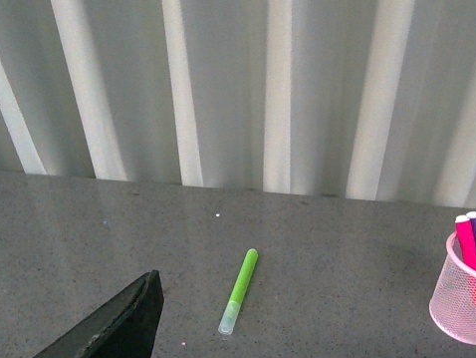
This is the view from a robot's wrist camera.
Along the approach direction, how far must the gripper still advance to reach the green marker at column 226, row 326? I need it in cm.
23.0 cm
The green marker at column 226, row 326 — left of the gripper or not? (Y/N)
Y
